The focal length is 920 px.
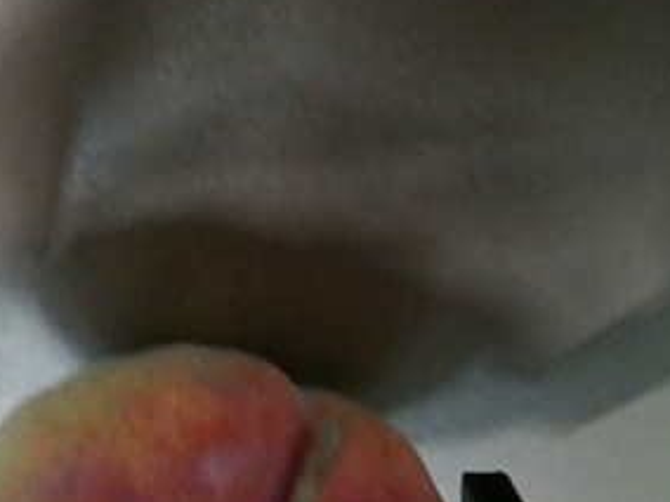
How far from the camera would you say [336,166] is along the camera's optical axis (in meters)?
0.101

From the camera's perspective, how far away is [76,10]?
0.085 m

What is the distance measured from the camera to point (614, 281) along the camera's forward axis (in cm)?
11.3

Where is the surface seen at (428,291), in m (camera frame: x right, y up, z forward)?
(0.012, -0.005, 0.122)

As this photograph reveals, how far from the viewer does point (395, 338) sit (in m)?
0.134

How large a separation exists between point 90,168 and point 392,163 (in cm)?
3.7

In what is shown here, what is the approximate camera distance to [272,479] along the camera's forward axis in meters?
0.130

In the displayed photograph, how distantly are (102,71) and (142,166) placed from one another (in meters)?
0.016

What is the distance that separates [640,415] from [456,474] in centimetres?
4.6

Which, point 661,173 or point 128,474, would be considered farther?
point 128,474

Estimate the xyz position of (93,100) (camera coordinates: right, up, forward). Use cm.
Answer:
(-2.6, 1.6, 9.7)

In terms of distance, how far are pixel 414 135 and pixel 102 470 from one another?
65mm

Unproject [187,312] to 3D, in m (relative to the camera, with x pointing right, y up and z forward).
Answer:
(-0.022, -0.009, 0.137)

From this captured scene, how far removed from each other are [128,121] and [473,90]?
38 millimetres

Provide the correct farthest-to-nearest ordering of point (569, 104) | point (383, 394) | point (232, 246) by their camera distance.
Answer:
point (383, 394), point (232, 246), point (569, 104)

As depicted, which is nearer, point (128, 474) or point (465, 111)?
point (465, 111)

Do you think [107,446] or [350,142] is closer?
[350,142]

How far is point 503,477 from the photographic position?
0.148 meters

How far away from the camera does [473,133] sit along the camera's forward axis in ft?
0.306

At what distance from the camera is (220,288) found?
0.425 ft

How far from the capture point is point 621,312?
0.390 ft

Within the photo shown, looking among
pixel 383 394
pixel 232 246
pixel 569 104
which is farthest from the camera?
pixel 383 394
